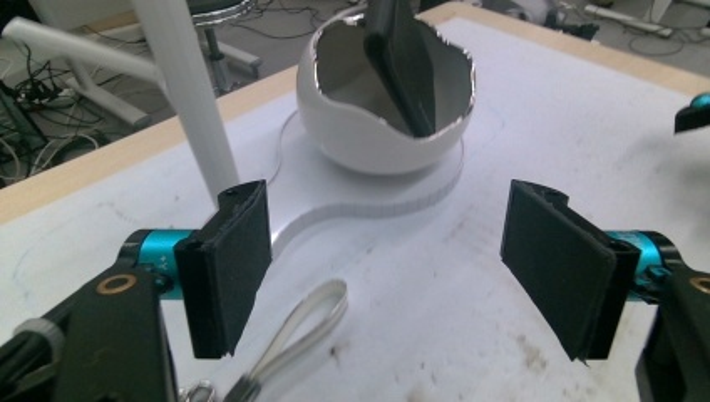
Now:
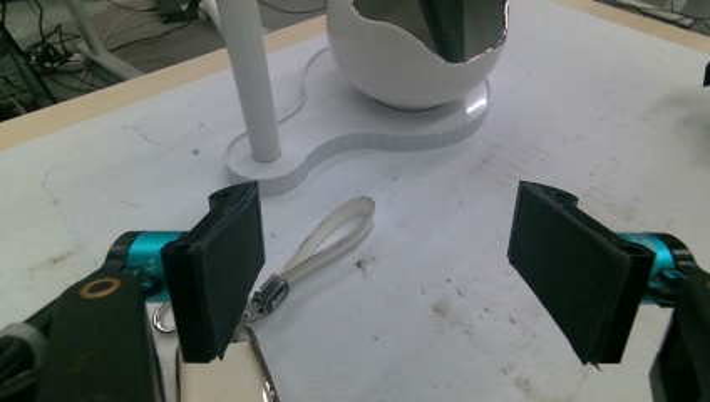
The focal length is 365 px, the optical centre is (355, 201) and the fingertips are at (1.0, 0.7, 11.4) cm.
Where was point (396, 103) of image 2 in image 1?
[367, 171]
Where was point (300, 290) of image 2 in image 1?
[273, 385]
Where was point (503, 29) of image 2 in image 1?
[470, 97]
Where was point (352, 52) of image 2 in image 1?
[320, 122]
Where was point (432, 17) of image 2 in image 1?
[396, 95]
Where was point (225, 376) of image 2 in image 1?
out of view
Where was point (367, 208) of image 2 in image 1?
[339, 289]
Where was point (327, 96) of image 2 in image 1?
[301, 162]
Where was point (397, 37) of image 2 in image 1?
[362, 119]
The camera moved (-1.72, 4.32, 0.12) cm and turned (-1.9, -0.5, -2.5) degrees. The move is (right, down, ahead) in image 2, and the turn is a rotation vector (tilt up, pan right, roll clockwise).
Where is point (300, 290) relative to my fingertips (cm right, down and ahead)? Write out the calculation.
Match in image 1: (273, 385)
Lens distortion: small
Without the rotation = (273, 385) rotated by (1.9, 0.5, 2.5) degrees = (270, 366)
Shift in y = 366 − 290 = 76 px
Pixels from centre = 366 − 201 = 165 px
Depth = (focal length × move down − pixels from centre × move ahead) / shift = (365 × 4.32 − 165 × 0.12) / 76 = (1576.8 − 19.8) / 76 = 1557 / 76 = 20.5 cm
Right of the camera = (x − centre x) × depth / focal length = (300 − 355) × 20.5 / 365 = -3.1 cm
Down from the camera = (y − centre y) × depth / focal length = (290 − 201) × 20.5 / 365 = 5.0 cm
From the fingertips = (right, down, depth) − fingertips = (-3.1, 5.0, 20.5) − (1.0, 0.7, 11.4) = (-4.1, 4.3, 9.1) cm
If I closed now, would that point be between the fingertips? no
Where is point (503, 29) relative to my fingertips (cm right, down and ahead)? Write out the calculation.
Match in image 1: (470, 97)
Lens distortion: small
Without the rotation = (470, 97) rotated by (1.9, 0.5, 2.5) degrees = (479, 89)
Shift in y = 89 − 29 = 60 px
Pixels from centre = 89 − 201 = -112 px
Depth = (focal length × move down − pixels from centre × move ahead) / shift = (365 × 4.32 − (-112) × 0.12) / 60 = (1576.8 − (-13.44)) / 60 = 1590.24 / 60 = 26.5 cm
Right of the camera = (x − centre x) × depth / focal length = (503 − 355) × 26.5 / 365 = 10.7 cm
Down from the camera = (y − centre y) × depth / focal length = (29 − 201) × 26.5 / 365 = -12.5 cm
From the fingertips = (right, down, depth) − fingertips = (10.7, -12.5, 26.5) − (1.0, 0.7, 11.4) = (9.7, -13.2, 15.1) cm
If I closed now, would that point be between the fingertips? no
